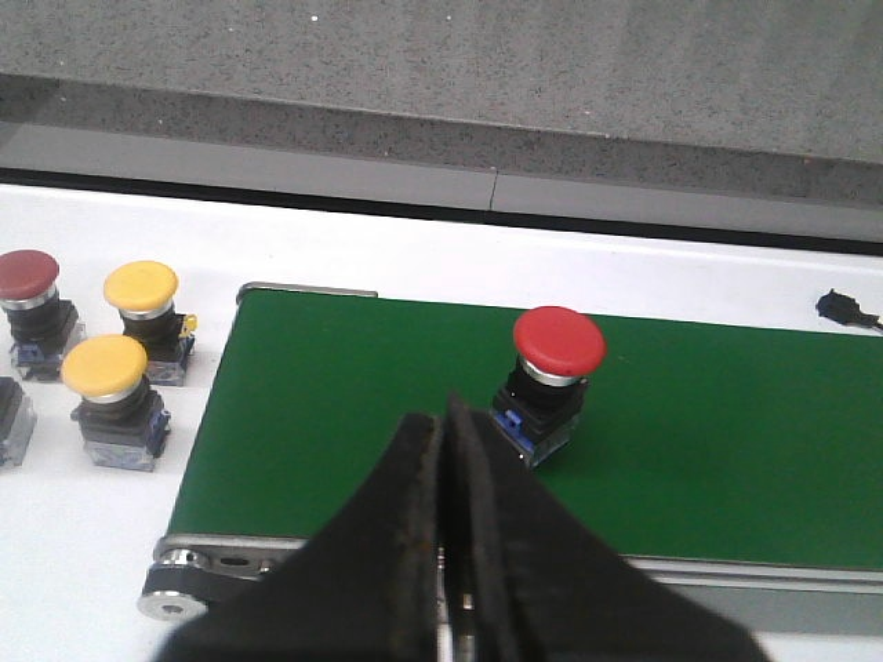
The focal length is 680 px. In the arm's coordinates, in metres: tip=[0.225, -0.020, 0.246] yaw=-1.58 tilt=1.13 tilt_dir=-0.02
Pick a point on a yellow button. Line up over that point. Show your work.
Yellow button: at (105, 364)
Spot straight below the gripper: below the image
Gap right in the image ≈ -0.152 m
Gap up in the image ≈ 0.153 m
Image right, in the arm's axes = (cos(yaw), sin(yaw)) = (cos(-1.58), sin(-1.58)) = (-0.009, -1.000)
Image up, in the arm's axes = (-sin(yaw), cos(yaw)) = (1.000, -0.009)
Move = gap right × image right + gap up × image up = -0.152 × (-0.009, -1.000) + 0.153 × (1.000, -0.009) = (0.154, 0.151) m
Goal = tip + move = (0.225, -0.020) + (0.154, 0.151) = (0.379, 0.131) m
Length of the move = √(0.154² + 0.151²) = 0.216 m
Lined up before moving (within 0.02 m)? 0.216 ≥ 0.02, so no
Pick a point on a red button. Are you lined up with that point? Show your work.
Red button: at (556, 338)
Spot straight below the gripper: below the image
Gap right in the image ≈ 0.055 m
Gap up in the image ≈ 0.130 m
Image right, in the arm's axes = (cos(yaw), sin(yaw)) = (cos(-1.58), sin(-1.58)) = (-0.009, -1.000)
Image up, in the arm's axes = (-sin(yaw), cos(yaw)) = (1.000, -0.009)
Move = gap right × image right + gap up × image up = 0.055 × (-0.009, -1.000) + 0.130 × (1.000, -0.009) = (0.130, -0.056) m
Goal = tip + move = (0.225, -0.020) + (0.130, -0.056) = (0.355, -0.076) m
Length of the move = √(0.130² + (-0.056)²) = 0.142 m
Lined up (within 0.02 m)? 0.142 ≥ 0.02, so no
